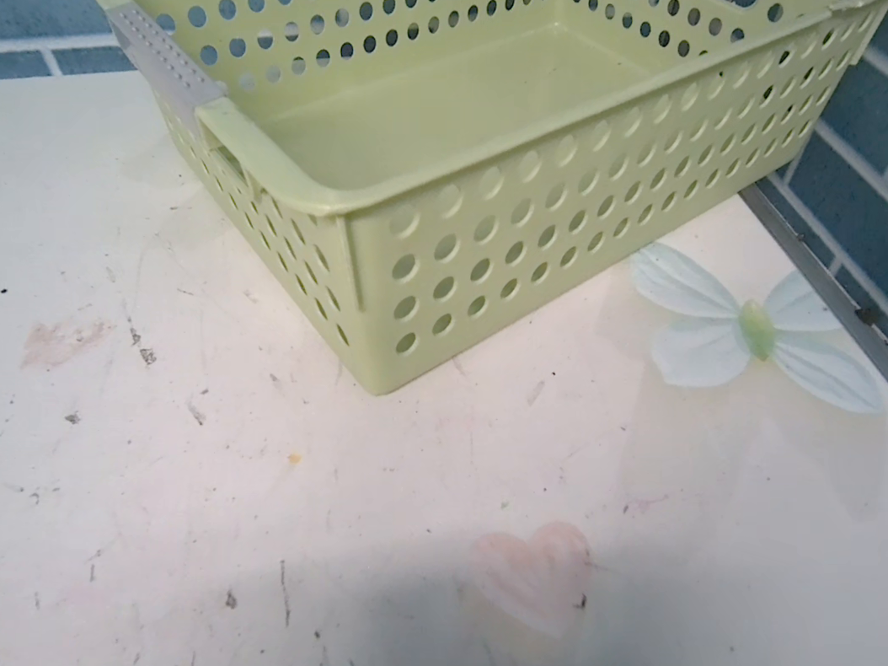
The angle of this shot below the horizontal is 46 degrees.
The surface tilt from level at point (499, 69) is 1 degree.
